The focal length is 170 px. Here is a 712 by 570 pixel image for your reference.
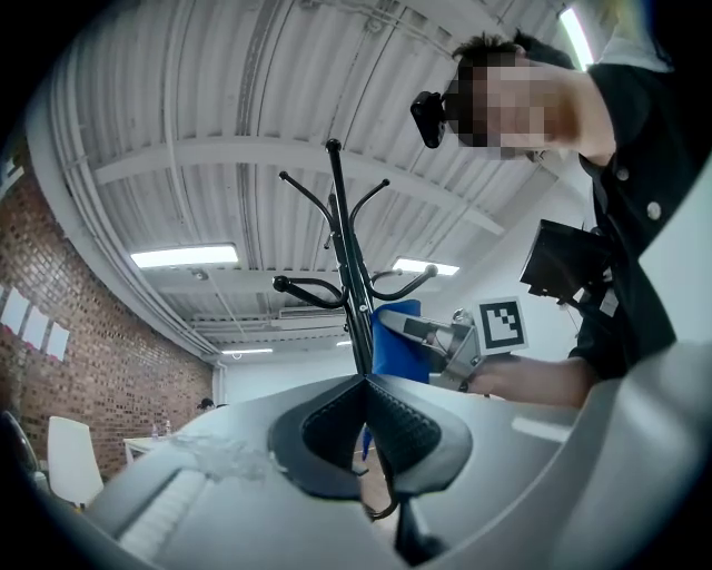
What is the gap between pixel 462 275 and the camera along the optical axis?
2.662 m

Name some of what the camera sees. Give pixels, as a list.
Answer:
- pole (347, 262)

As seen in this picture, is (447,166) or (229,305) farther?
(229,305)

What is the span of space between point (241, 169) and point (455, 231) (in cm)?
267.0

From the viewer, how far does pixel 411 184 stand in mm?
1393

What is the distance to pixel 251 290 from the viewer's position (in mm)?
2059

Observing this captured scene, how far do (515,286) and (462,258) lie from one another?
1.000m

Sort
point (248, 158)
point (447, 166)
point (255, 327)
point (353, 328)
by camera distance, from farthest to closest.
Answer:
point (255, 327)
point (447, 166)
point (248, 158)
point (353, 328)

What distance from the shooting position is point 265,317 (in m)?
3.023

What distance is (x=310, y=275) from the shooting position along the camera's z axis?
2416mm

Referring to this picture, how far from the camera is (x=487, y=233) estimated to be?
7.189ft

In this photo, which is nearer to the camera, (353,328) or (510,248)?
(353,328)

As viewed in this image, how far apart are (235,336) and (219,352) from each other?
0.594 metres

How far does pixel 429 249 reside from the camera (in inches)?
103.30

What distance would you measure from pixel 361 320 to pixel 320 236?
195.0cm

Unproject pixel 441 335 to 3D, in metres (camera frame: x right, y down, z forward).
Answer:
(0.103, 0.057, 0.202)

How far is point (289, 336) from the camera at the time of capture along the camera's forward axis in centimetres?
405.1

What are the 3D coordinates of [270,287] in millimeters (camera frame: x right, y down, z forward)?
(-1233, -48, 2156)
